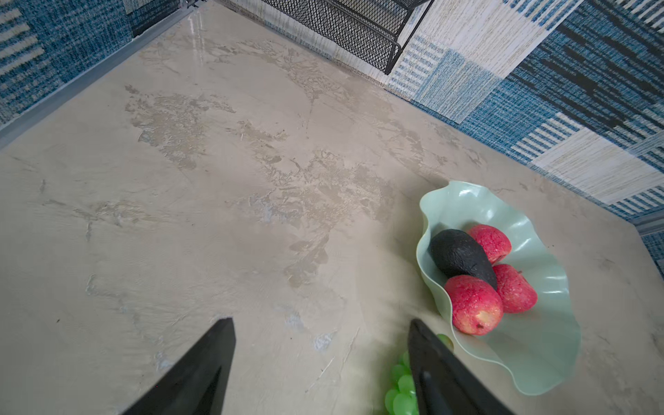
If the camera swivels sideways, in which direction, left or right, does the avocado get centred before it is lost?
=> right
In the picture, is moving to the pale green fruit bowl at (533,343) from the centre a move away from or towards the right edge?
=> towards
